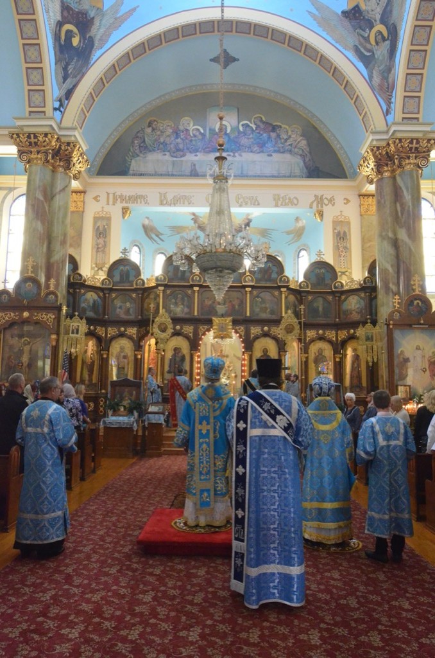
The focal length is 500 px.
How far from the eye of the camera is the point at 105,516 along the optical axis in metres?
6.41

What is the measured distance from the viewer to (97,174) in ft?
64.7

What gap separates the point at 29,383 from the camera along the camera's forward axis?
40.4 ft

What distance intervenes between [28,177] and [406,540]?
13.1 metres

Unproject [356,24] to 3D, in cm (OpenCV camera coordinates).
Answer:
(418, -916, 1499)

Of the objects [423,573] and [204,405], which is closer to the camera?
[423,573]

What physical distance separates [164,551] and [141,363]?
1240 cm

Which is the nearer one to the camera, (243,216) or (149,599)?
(149,599)

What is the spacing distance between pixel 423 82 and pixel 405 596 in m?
14.5

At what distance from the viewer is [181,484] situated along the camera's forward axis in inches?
336

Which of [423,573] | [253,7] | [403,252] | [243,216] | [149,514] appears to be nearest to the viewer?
[423,573]

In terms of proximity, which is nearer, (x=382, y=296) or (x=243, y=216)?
(x=382, y=296)

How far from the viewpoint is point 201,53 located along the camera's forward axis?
1847 cm

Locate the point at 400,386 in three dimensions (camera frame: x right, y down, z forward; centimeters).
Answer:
(416, 131, 1136)

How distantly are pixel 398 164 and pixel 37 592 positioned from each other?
13.9 metres

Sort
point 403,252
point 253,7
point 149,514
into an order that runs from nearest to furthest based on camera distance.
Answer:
point 149,514, point 403,252, point 253,7

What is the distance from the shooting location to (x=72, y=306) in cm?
1658

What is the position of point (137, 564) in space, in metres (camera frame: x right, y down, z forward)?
(-0.76, 2.25, 4.77)

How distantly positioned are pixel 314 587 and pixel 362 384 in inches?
496

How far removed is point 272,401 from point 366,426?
1660 millimetres

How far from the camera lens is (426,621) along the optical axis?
145 inches

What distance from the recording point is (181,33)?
1720cm

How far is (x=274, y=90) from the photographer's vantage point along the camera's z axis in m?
20.1
